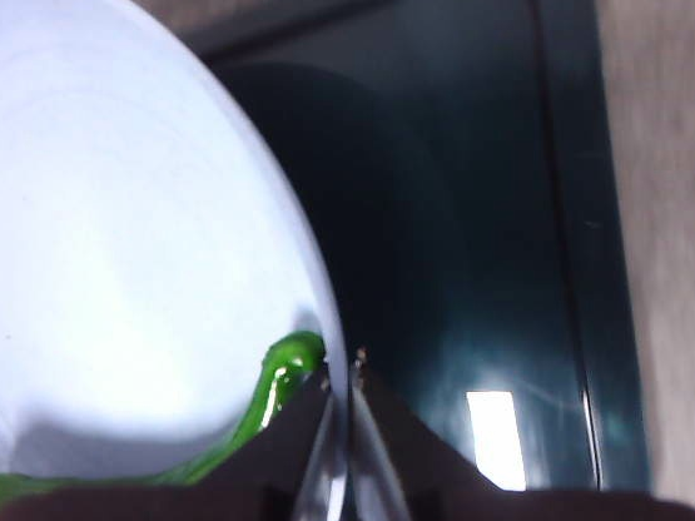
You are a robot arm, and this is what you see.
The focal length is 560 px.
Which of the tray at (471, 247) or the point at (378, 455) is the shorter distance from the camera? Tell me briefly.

The point at (378, 455), I think.

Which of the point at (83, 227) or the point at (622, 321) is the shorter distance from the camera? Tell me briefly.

The point at (622, 321), I think.

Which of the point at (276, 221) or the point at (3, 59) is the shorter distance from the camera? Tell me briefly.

The point at (276, 221), I think.

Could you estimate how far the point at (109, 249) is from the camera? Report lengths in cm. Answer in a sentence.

The depth is 16.7 centimetres.

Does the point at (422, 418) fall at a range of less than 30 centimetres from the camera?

yes

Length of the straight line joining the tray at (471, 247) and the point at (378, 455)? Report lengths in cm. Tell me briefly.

About 7.9 centimetres apart.

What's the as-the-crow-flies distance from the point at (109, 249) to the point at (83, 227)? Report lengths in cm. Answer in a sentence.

It comes to 1.1 centimetres.

